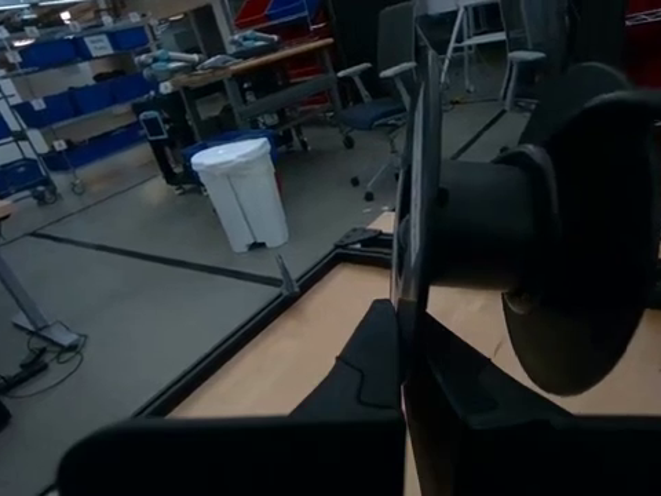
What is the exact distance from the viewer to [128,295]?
2.636 meters

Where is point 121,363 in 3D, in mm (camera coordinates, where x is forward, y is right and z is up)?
(2046, -925, -513)

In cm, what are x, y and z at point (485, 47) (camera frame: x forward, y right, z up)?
(455.2, 162.8, 210.4)

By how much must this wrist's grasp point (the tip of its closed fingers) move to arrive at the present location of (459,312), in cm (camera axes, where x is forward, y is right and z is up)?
(43.8, 14.3, -6.0)

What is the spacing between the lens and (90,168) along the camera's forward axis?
5.073 metres

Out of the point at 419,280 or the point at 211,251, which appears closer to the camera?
the point at 419,280

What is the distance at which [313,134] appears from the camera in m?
5.144

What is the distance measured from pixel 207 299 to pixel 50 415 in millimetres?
810

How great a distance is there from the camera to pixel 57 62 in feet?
15.744

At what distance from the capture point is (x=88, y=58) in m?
4.948

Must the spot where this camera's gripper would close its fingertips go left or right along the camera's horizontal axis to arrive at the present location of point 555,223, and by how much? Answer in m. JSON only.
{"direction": "right", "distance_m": 0.041}

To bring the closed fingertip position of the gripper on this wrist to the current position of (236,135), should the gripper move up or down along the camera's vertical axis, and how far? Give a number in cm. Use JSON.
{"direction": "up", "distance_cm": 79.9}

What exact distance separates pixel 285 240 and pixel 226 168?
1.869ft

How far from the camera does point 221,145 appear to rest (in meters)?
2.792

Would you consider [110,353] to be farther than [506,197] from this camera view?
Yes

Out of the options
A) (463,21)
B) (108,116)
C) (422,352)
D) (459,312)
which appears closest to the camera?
(422,352)

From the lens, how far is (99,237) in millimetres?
3672

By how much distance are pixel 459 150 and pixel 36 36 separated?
450.1cm

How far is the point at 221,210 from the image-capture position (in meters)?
2.676

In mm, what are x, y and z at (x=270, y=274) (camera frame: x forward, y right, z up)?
(2440, -318, -145)

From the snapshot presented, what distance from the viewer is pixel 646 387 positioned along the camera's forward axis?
378 millimetres

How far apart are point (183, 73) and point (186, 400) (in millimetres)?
3612

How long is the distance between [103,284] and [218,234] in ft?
2.491

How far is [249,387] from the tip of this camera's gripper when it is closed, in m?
0.454

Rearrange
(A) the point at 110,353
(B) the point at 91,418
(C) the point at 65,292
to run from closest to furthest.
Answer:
(B) the point at 91,418, (A) the point at 110,353, (C) the point at 65,292

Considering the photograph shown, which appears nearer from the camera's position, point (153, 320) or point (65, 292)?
point (153, 320)

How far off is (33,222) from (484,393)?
5286mm
